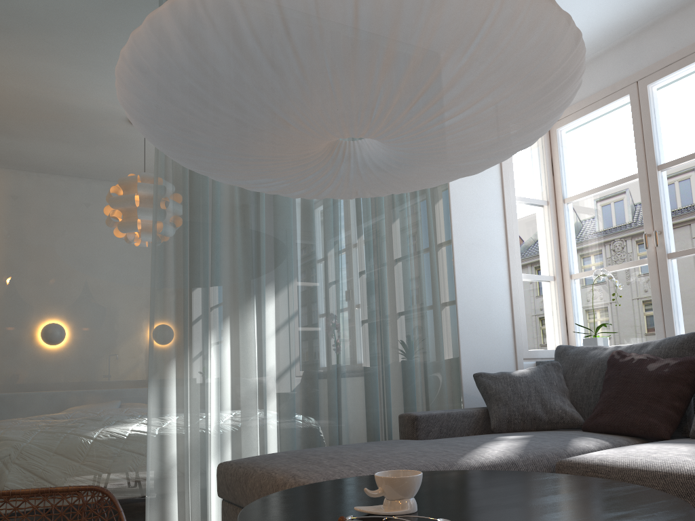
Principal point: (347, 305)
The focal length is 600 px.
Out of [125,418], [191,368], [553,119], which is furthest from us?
[191,368]

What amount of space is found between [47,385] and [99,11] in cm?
173

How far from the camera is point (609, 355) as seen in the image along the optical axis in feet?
10.1

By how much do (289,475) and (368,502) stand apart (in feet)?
2.86

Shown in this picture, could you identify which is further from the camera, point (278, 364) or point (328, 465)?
point (278, 364)

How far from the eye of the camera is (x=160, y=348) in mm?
2729

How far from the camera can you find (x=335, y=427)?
3.11 m

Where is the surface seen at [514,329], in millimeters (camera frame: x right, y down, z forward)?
(1066, 151, 3824)

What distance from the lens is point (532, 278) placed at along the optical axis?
13.1 ft

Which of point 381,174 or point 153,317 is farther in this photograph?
point 153,317

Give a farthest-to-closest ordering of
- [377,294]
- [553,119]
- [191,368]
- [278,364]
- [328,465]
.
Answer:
[377,294]
[278,364]
[191,368]
[328,465]
[553,119]

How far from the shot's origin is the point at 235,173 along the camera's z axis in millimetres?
2094

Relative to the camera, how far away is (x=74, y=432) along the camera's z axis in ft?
8.23

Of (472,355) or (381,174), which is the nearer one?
(381,174)

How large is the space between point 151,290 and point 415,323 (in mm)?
1485

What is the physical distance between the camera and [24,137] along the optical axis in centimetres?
257

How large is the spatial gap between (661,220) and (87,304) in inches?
123

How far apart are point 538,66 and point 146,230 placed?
188cm

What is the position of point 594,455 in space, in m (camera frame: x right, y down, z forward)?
(0.90, 0.55, 2.18)

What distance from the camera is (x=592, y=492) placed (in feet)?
4.04

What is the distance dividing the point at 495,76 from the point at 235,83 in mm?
674

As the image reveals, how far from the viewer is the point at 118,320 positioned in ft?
8.72

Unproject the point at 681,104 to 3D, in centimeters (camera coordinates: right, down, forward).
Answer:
(1465, -882, 2636)
